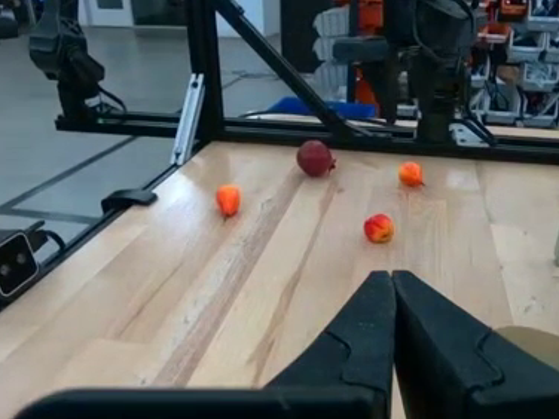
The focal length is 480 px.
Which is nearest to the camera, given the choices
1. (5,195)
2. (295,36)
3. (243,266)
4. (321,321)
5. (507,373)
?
(507,373)

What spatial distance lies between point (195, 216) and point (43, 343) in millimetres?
222

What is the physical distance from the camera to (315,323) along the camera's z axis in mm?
389

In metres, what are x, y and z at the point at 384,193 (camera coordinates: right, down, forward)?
(0.135, -0.020, 0.608)

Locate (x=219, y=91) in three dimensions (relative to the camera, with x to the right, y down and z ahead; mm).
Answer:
(-93, -188, 784)

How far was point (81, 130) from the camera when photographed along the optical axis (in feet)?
2.851

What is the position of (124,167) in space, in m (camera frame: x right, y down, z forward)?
(-0.898, -0.248, 2.962)

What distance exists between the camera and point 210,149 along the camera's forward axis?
0.778 meters

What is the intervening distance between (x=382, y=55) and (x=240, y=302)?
28.1 cm

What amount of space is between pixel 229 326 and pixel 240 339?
1.8cm

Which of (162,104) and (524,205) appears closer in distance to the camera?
(524,205)

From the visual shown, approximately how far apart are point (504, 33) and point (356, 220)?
6.324 feet

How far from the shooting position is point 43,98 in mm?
4395

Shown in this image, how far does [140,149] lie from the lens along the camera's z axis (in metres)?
3.264

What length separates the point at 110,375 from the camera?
35.3 cm

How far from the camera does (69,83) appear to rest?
83.8 cm

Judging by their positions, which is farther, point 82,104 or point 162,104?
point 162,104

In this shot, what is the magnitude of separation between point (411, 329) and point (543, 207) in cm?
56.4

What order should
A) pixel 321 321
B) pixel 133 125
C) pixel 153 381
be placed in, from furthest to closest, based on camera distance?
pixel 133 125, pixel 321 321, pixel 153 381

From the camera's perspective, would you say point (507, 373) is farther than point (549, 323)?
No

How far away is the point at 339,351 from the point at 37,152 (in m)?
3.491

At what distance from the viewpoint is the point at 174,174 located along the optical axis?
685 mm

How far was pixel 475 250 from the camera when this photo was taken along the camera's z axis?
0.477 meters
